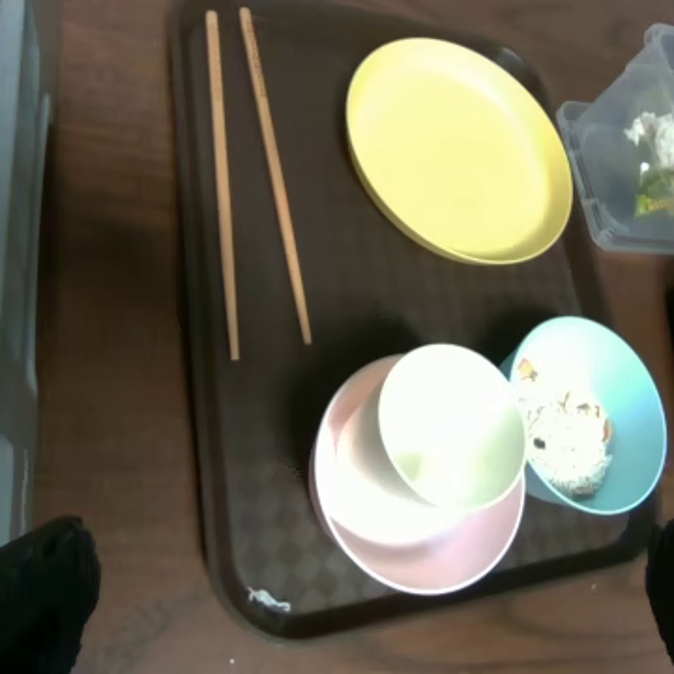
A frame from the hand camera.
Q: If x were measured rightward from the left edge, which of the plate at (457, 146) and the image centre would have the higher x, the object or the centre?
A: the object
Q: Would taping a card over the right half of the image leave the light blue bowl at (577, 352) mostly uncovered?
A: no
